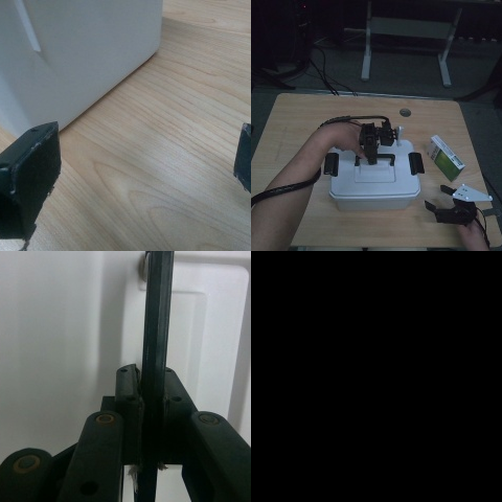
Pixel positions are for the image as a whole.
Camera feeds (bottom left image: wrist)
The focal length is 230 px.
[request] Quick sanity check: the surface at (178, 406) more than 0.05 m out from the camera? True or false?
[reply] true
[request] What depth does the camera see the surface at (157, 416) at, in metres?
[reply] 0.086 m
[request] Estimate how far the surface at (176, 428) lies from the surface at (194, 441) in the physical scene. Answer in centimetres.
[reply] 1.1 cm
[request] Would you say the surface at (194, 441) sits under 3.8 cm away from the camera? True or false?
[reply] false
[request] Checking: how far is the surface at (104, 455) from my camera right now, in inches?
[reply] 2.3 in
